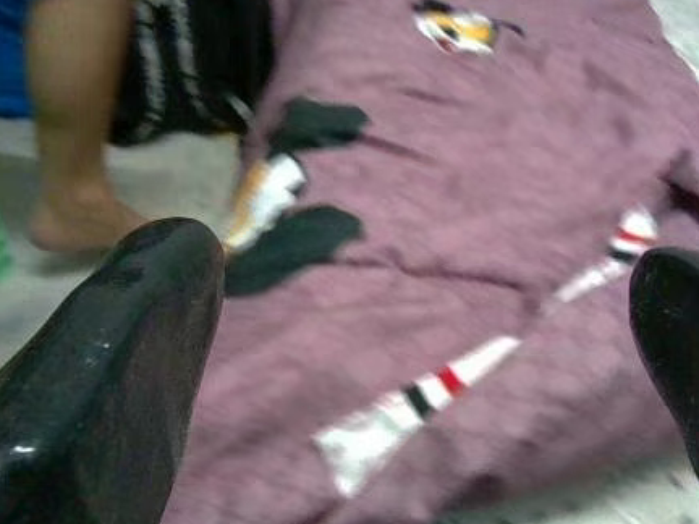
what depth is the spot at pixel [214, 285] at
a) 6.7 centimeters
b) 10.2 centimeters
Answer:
b) 10.2 centimeters
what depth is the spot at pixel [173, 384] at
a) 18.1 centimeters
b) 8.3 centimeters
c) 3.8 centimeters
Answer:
b) 8.3 centimeters
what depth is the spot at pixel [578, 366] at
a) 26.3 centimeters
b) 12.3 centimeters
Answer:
a) 26.3 centimeters
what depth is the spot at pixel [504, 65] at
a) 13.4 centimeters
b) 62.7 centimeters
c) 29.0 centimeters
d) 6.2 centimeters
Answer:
b) 62.7 centimeters
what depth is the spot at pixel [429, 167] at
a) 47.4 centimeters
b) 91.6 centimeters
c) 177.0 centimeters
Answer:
a) 47.4 centimeters
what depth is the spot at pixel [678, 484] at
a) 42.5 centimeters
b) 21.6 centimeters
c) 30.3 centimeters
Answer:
c) 30.3 centimeters
